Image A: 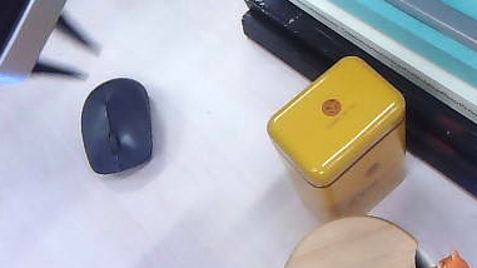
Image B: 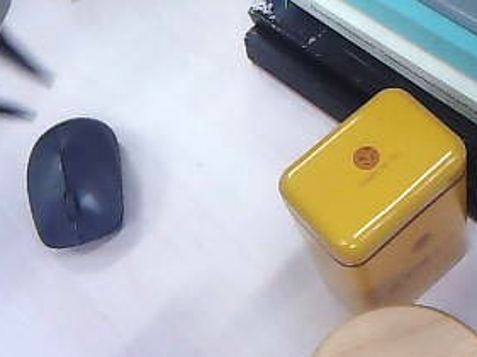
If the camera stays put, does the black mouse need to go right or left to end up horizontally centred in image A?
Right
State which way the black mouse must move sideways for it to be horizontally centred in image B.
Right
